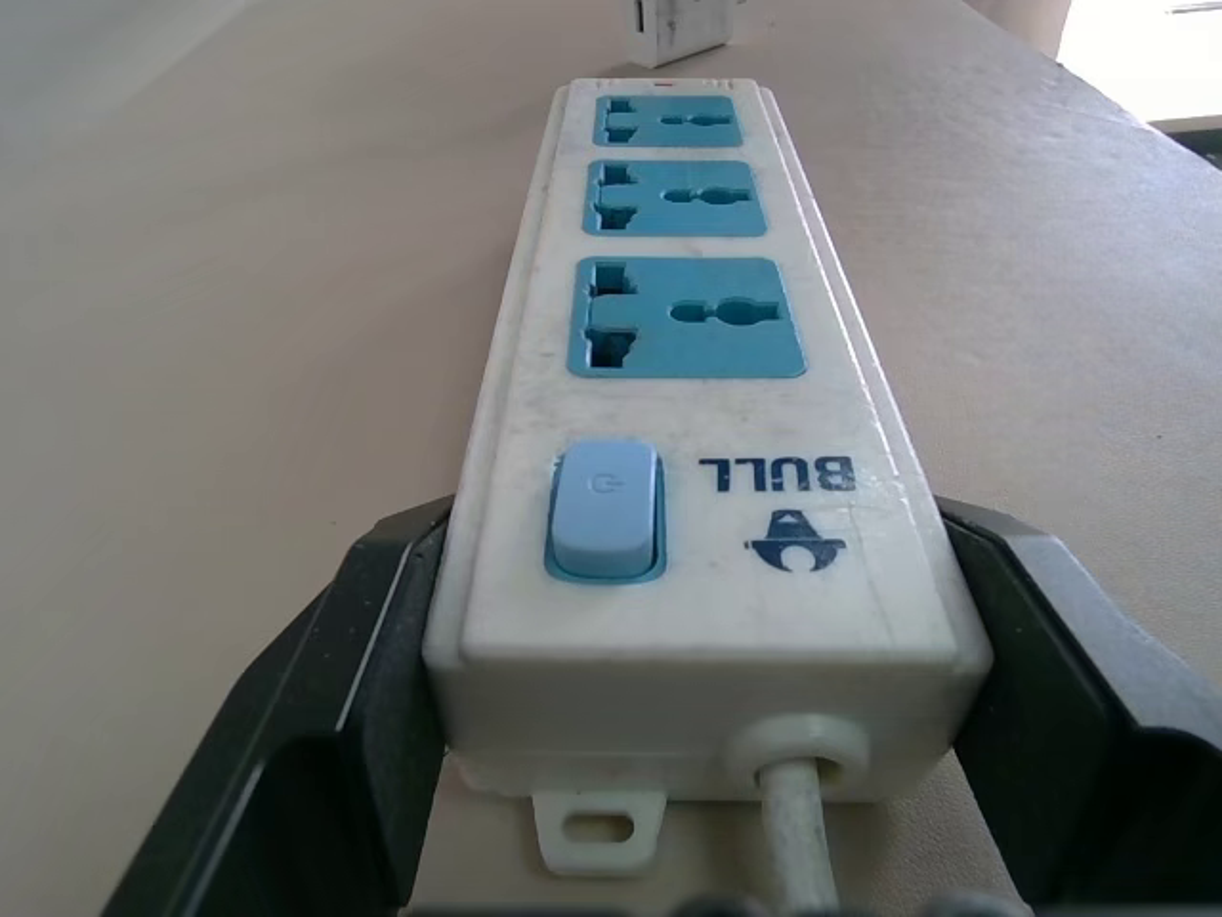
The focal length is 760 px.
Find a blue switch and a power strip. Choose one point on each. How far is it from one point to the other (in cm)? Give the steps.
Blue switch: at (604, 533), depth ≈ 7.6 cm
Power strip: at (701, 591), depth ≈ 7.6 cm
Offset in the image plane ≈ 1.1 cm
Depth offset = 7.6 − 7.6 = 0.0 cm
Distance = √(offset in the image plane² + depth offset²) = √(1.1² + 0.0²) = 1.1 cm
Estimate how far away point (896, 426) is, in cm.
9.0
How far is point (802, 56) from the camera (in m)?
0.27
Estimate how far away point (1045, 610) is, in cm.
6.7
